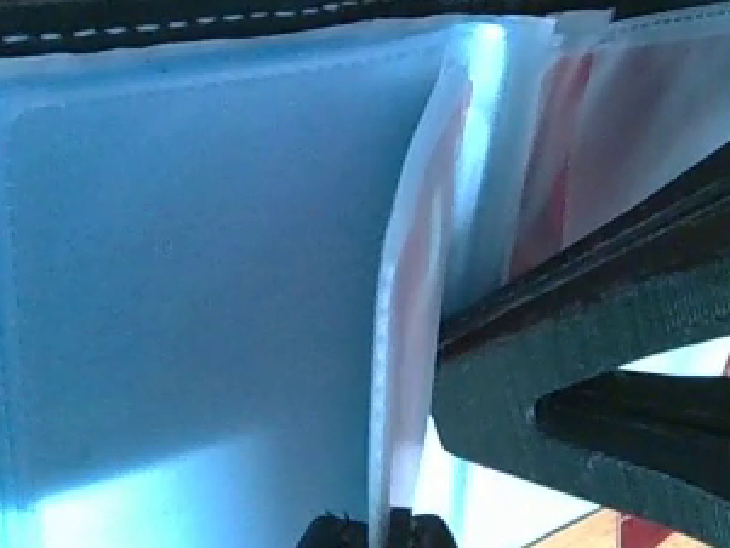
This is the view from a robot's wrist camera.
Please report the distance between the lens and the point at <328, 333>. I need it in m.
0.111 m.

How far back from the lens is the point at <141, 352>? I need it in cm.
The point at <141, 352> sits about 9.4 cm away.

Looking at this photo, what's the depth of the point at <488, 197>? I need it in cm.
11.7 cm or so.

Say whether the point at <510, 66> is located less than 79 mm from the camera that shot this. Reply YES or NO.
NO

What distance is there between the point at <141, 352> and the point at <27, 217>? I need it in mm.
I get 20 mm.

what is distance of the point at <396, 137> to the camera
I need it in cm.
10.4 cm, roughly.

